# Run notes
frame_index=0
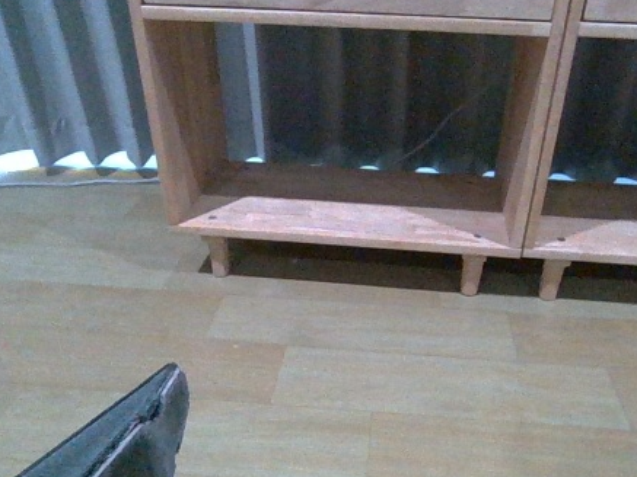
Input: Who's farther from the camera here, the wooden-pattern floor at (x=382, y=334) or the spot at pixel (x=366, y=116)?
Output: The spot at pixel (x=366, y=116), it's more distant.
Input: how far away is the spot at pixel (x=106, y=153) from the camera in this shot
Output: 143.5 cm from the camera.
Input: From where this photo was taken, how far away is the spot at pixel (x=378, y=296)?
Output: That's 104.4 cm.
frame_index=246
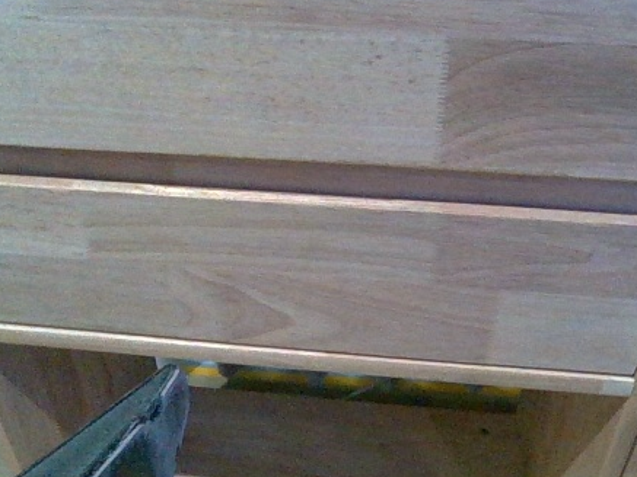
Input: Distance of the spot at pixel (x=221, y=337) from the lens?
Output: The spot at pixel (x=221, y=337) sits about 47.0 cm away.
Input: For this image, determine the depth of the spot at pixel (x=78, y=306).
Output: Maybe 47.9 cm.
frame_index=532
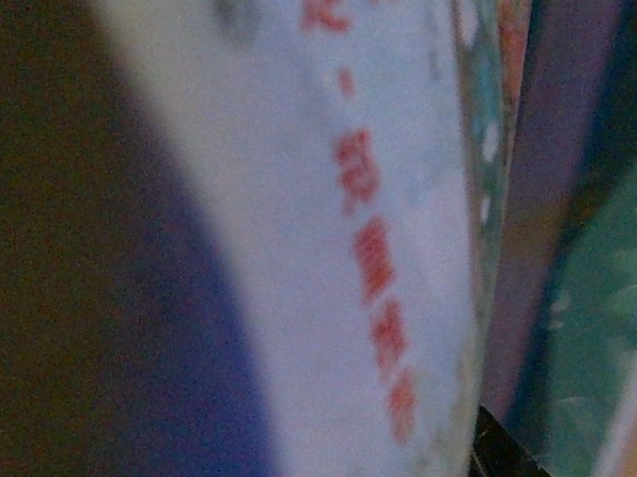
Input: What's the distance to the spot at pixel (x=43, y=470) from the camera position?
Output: The camera is 5.0 cm from the spot at pixel (x=43, y=470).
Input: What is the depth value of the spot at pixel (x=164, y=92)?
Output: Looks like 5.2 cm.
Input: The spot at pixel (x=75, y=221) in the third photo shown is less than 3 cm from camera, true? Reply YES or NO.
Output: NO
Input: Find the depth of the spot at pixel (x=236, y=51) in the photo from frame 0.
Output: That's 117.9 cm.
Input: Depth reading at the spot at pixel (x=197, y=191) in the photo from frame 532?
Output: 5.3 cm or so.
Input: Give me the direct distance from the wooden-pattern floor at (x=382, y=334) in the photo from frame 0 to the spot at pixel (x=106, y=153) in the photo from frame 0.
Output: Approximately 85.6 cm.
